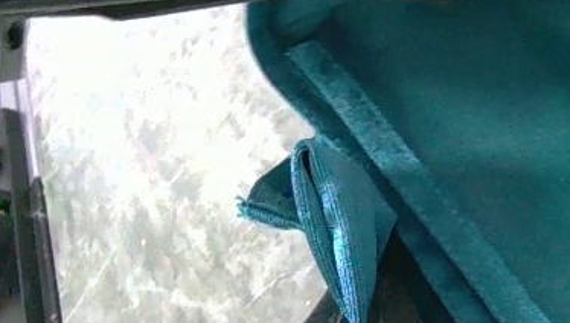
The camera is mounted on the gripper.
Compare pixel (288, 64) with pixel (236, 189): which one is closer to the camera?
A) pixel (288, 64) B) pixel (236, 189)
A)

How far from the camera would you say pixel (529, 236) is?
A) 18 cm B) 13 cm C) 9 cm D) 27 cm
B)

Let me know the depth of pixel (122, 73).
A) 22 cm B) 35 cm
B)

